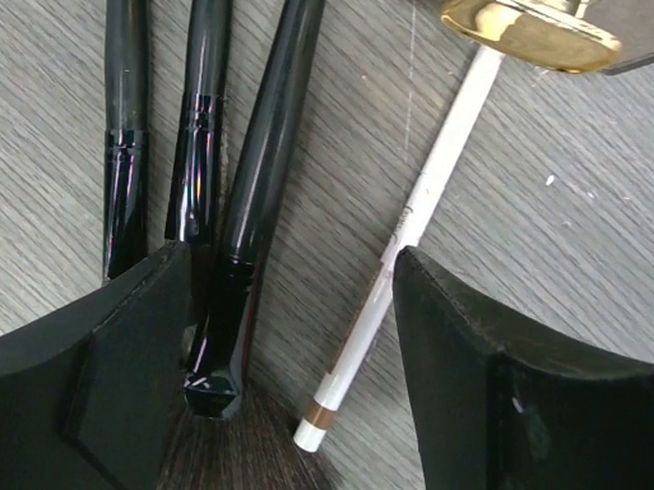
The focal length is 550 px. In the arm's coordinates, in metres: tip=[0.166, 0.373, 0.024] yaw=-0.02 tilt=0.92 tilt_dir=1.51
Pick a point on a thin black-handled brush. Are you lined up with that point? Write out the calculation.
Thin black-handled brush: pixel (128, 37)
Spot straight below the gripper: (286, 254)
Gap right in the picture ≈ -0.043 m
Gap up in the picture ≈ 0.060 m
Picture right, in the arm's axes = (cos(yaw), sin(yaw)) = (cos(-0.02), sin(-0.02)) = (1.000, -0.020)
Picture up, in the arm's axes = (-sin(yaw), cos(yaw)) = (0.020, 1.000)
Move = gap right · picture right + gap up · picture up = -0.043 · (1.000, -0.020) + 0.060 · (0.020, 1.000) = (-0.042, 0.061) m
Goal = tip + move = (0.166, 0.373) + (-0.042, 0.061) = (0.124, 0.434) m
Distance to move = √((-0.042)² + 0.061²) = 0.074 m
Lined up (within 0.02 m)? 0.074 ≥ 0.02, so no
